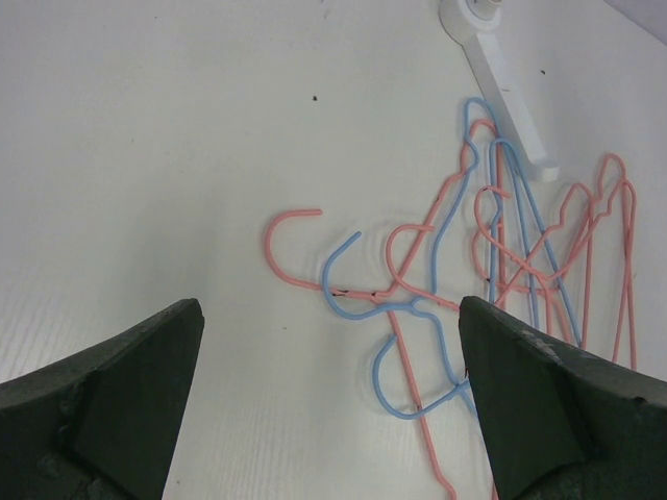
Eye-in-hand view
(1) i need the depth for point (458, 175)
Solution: Approximately 0.40 meters
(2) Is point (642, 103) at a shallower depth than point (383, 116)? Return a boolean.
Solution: False
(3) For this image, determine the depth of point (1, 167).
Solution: Approximately 0.25 meters
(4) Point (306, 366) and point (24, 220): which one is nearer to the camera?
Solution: Point (24, 220)
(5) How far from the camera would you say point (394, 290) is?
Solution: Approximately 0.34 meters
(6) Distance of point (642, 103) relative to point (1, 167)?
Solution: Approximately 0.70 meters
